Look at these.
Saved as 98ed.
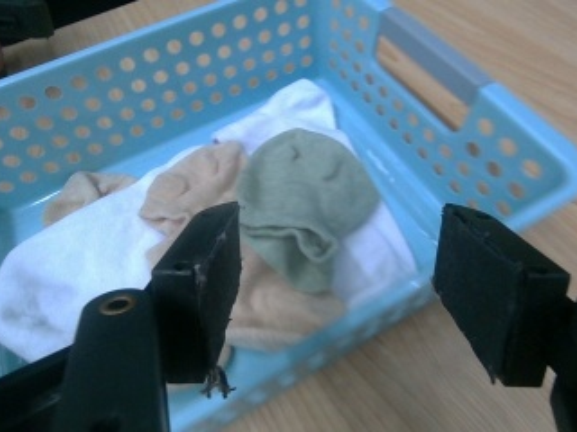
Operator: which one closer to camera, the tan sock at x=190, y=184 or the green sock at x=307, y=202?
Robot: green sock
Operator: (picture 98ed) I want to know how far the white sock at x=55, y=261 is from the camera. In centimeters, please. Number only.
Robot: 21.8
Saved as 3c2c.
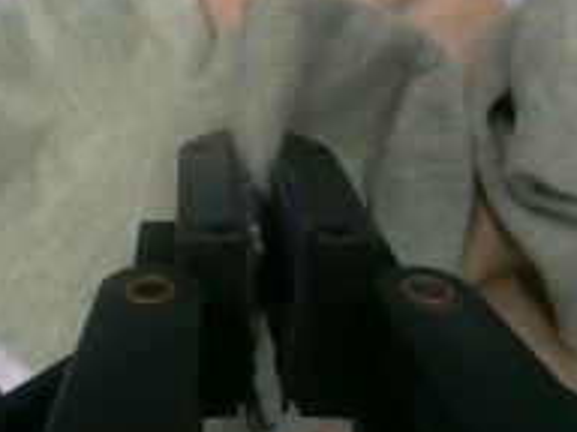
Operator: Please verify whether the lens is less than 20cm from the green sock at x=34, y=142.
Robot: yes
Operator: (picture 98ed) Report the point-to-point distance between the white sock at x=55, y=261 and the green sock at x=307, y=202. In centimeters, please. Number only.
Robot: 14.3
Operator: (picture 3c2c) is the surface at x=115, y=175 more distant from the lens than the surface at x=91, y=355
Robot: yes
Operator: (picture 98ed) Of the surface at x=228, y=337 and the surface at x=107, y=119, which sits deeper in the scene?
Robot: surface at x=107, y=119
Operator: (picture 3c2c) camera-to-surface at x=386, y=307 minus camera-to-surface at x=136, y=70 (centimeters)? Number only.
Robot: -5.5
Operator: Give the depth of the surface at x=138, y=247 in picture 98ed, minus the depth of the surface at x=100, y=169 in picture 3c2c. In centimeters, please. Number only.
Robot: 11.3
